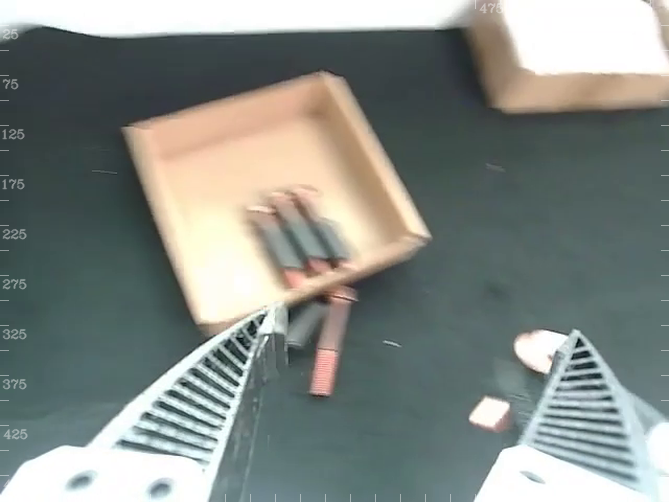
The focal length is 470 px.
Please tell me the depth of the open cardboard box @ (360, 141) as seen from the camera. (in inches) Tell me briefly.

Roughly 13.6 inches from the viewpoint.

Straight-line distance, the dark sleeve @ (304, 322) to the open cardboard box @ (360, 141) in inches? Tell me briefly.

Around 5.4 inches.

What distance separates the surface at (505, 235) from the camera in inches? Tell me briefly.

Approximately 14.6 inches.

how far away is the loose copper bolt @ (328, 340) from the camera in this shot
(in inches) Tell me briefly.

It's roughly 12.3 inches from the lens.

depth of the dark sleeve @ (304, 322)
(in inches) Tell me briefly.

Close to 12.4 inches.

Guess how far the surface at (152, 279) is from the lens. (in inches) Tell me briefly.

Depth: 12.4 inches.

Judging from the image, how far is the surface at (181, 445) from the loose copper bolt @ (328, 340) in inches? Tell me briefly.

About 9.2 inches, straight-line.

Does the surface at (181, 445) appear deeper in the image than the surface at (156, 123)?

no

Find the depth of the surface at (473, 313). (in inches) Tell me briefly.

The depth is 13.5 inches.

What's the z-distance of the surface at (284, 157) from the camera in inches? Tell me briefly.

14.1 inches or so.

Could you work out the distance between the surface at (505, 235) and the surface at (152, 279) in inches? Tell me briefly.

About 10.3 inches.

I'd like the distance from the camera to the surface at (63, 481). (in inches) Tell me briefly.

2.7 inches, roughly.

